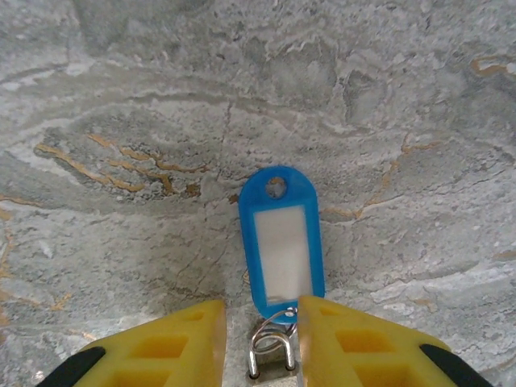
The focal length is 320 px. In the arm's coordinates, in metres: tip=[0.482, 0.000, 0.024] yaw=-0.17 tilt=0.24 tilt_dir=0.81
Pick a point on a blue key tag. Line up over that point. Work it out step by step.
Blue key tag: pixel (281, 245)
Going straight down, the gripper lands at: (260, 305)
Error right in the picture ~ 0.007 m
Error up in the picture ~ 0.019 m
Picture right, in the arm's axes = (cos(yaw), sin(yaw)) = (cos(-0.17), sin(-0.17)) = (0.986, -0.169)
Picture up, in the arm's axes = (-sin(yaw), cos(yaw)) = (0.169, 0.986)
Move = error right * picture right + error up * picture up = 0.007 * (0.986, -0.169) + 0.019 * (0.169, 0.986) = (0.010, 0.018) m
New position = tip + move = (0.482, 0.000) + (0.010, 0.018) = (0.492, 0.018) m
Length of the move = sqrt(0.010**2 + 0.018**2) = 0.021 m
Lined up already (within 0.02 m)? 0.021 >= 0.02, so no
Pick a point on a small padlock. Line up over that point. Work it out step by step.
Small padlock: pixel (270, 367)
Going straight down, the gripper lands at: (260, 305)
Error right in the picture ~ 0.003 m
Error up in the picture ~ -0.026 m
Picture right, in the arm's axes = (cos(yaw), sin(yaw)) = (cos(-0.17), sin(-0.17)) = (0.986, -0.169)
Picture up, in the arm's axes = (-sin(yaw), cos(yaw)) = (0.169, 0.986)
Move = error right * picture right + error up * picture up = 0.003 * (0.986, -0.169) + (-0.026) * (0.169, 0.986) = (-0.001, -0.026) m
New position = tip + move = (0.482, 0.000) + (-0.001, -0.026) = (0.481, -0.026) m
Length of the move = sqrt((-0.001)**2 + (-0.026)**2) = 0.026 m
Lined up already (within 0.02 m)? 0.026 >= 0.02, so no
